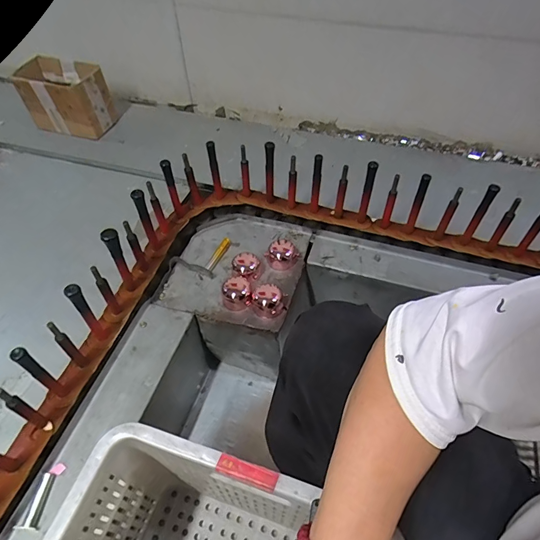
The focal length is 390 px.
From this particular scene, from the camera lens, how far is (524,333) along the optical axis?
0.732 feet

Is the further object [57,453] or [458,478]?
[57,453]

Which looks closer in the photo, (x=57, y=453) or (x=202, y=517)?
(x=57, y=453)

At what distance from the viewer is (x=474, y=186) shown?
0.98 meters

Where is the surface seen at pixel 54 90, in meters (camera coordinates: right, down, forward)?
(-0.518, -0.431, 0.940)

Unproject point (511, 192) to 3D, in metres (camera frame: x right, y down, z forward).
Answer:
(0.581, -0.185, 0.928)

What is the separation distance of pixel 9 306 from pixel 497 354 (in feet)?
2.62

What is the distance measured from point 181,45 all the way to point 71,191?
47.6 cm

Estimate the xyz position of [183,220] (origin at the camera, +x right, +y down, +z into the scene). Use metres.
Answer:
(-0.184, -0.105, 0.823)

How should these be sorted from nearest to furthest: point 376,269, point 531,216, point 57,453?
point 57,453
point 376,269
point 531,216

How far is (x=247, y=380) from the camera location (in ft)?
2.65

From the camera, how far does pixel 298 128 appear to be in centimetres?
108.5

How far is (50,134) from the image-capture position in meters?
1.06

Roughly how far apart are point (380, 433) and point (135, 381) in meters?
0.46

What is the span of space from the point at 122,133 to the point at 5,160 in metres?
0.29

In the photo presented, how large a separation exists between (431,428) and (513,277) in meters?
0.57

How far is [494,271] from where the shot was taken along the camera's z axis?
0.73 metres

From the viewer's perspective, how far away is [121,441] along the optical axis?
1.492ft

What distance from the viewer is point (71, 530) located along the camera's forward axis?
0.41 m

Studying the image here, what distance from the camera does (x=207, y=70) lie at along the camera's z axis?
3.480ft

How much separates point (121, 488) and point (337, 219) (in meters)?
0.61

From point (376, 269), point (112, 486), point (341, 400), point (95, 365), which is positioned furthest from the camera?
point (376, 269)
